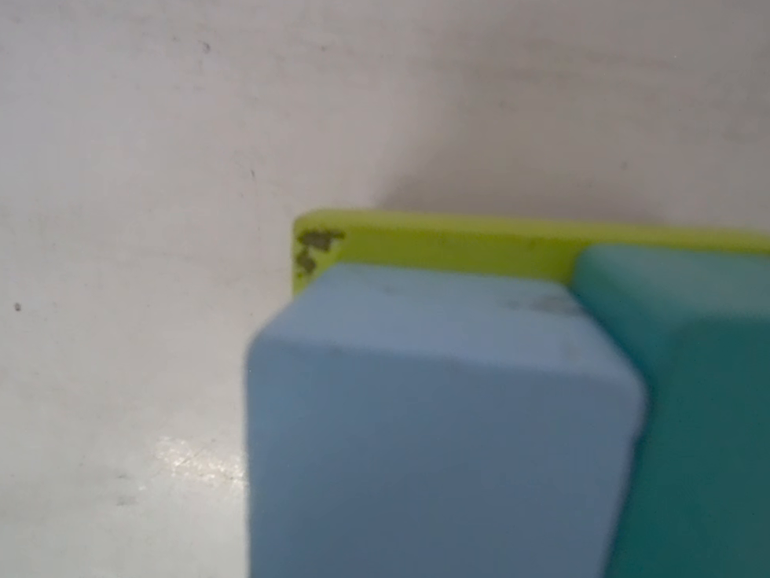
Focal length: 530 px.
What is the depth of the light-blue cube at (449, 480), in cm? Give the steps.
Physical size ~ 2.9 cm
Opposite edges: (247, 459), (624, 499)
Size in the image = sqrt((624 - 247)**2 + (499 - 459)**2) = 379 px
Distance from the camera = focal length * physical size / size in the image = 530 * 2.9 / 379 = 4.1 cm
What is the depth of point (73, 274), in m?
0.13
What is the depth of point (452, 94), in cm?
9.8
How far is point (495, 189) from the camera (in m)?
0.10
